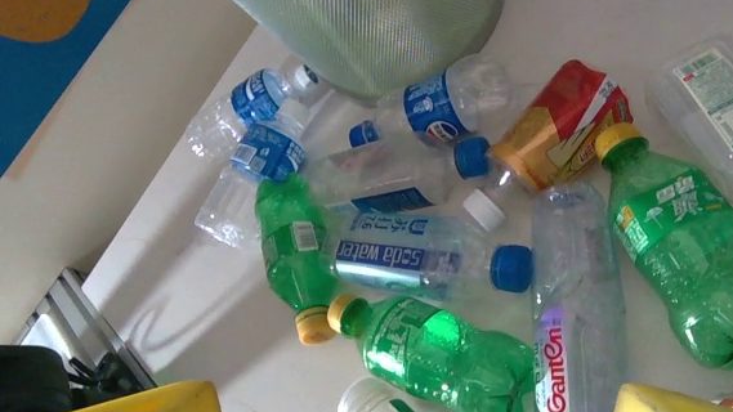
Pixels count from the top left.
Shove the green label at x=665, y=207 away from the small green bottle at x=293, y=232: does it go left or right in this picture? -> right
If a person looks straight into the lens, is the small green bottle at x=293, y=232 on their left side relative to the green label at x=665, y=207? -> no
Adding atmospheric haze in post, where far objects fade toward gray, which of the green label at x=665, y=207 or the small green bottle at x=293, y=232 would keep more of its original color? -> the green label
